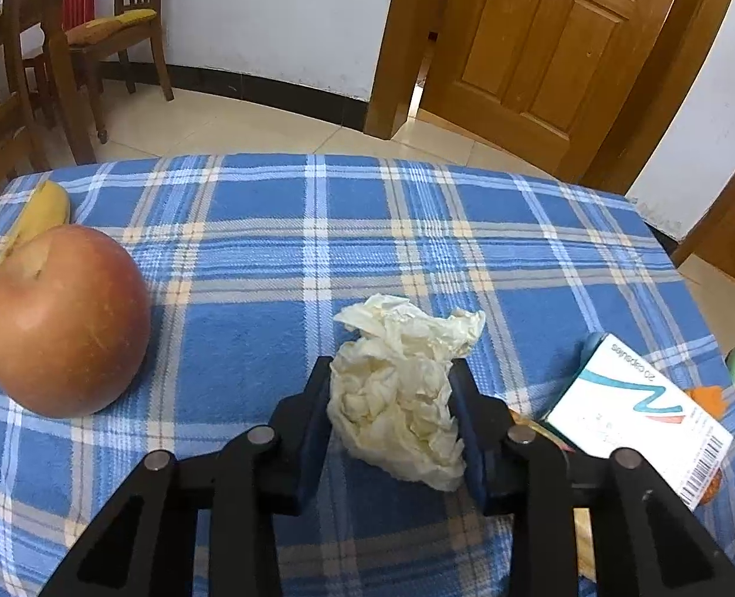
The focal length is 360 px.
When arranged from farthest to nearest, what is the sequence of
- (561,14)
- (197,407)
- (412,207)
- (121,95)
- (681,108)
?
(121,95) > (561,14) > (681,108) > (412,207) > (197,407)

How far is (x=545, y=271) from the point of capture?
192mm

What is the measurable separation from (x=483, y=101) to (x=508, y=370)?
4.682 ft

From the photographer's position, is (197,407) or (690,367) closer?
(197,407)

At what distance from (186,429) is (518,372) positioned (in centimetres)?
14.3

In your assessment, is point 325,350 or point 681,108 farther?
point 681,108

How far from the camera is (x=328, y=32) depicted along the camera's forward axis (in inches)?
38.54

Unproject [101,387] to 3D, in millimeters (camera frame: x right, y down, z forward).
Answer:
(-90, 32, 95)

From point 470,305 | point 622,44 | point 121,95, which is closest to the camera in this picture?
point 470,305

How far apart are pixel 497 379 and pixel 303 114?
1391 millimetres

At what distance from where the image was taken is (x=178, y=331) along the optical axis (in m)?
0.139

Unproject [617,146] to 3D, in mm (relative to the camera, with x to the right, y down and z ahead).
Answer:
(868, -522, 955)

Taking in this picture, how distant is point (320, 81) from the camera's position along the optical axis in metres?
1.146

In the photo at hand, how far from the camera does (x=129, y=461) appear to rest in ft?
0.343

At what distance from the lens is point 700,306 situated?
1012 mm

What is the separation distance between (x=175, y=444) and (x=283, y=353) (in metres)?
0.058

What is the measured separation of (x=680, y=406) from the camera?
10.4 centimetres

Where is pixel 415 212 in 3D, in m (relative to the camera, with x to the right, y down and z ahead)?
(0.027, -0.049, 0.201)

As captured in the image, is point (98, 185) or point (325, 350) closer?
point (325, 350)

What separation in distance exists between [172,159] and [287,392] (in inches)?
6.72

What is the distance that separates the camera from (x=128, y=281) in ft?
0.347

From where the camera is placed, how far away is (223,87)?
127.9 centimetres

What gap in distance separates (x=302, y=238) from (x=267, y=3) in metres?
1.310
